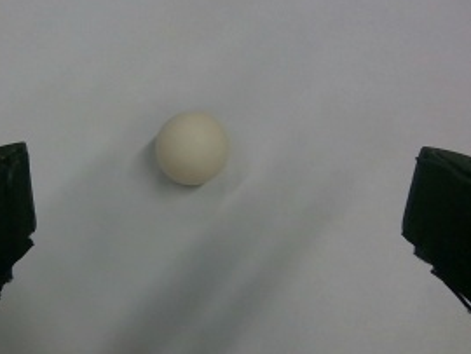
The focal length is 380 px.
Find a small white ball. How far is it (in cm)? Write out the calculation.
Location: (192, 143)
Endpoints: (156, 148), (227, 148)
Size in pixels = 227 - 156 = 71 px
Physical size: about 3.8 cm
Distance = focal length * physical size / size in pixels = 380 * 3.8 / 71 = 20.3 cm
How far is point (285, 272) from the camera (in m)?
0.196
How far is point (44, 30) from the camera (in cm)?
27.9
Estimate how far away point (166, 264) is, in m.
0.202
